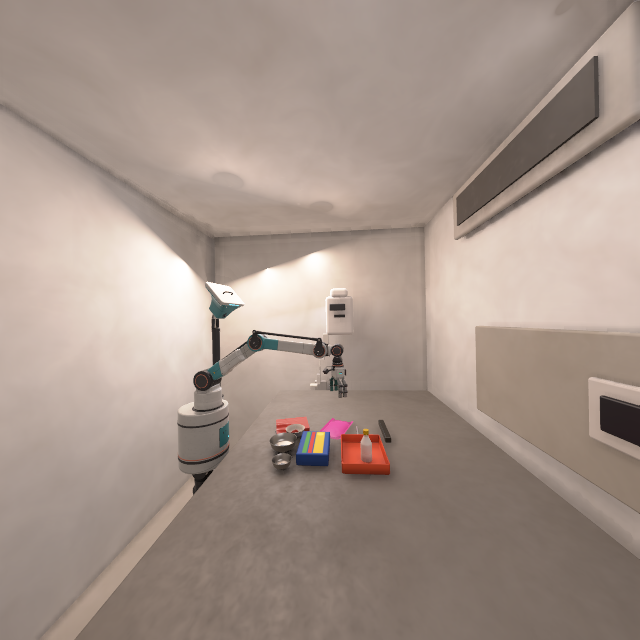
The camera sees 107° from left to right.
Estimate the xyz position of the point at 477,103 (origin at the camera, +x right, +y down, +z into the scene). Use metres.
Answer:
(0.753, -1.035, 1.128)

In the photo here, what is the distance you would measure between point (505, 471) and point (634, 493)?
16.00 inches

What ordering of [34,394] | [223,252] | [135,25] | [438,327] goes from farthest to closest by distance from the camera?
[223,252] → [438,327] → [34,394] → [135,25]

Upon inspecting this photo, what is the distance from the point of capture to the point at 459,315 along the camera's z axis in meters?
1.919

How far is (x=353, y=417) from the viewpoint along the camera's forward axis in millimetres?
1707

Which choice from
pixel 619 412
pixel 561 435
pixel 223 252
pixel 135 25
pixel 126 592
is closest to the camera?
pixel 126 592

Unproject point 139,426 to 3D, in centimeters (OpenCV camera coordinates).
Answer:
(-136.7, 80.6, 178.7)

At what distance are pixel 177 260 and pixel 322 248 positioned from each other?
4.904 ft

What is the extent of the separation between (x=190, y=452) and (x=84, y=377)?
2.574 ft

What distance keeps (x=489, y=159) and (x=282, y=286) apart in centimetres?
207.4

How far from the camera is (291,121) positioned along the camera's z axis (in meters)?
1.208

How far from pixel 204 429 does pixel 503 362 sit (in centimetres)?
172.6

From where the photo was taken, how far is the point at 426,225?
2.583 metres

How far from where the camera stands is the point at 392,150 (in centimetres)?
143.3

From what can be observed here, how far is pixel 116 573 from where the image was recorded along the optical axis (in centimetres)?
147.8

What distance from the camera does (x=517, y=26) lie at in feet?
2.726

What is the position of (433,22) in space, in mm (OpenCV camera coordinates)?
(392, -1027, 815)

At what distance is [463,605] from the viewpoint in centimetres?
58.3

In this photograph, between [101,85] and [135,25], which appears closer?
[135,25]

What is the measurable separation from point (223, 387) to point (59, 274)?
1.893 meters

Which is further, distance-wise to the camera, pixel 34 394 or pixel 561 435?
pixel 34 394

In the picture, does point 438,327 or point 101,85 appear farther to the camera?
point 438,327

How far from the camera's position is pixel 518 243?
1.280 meters
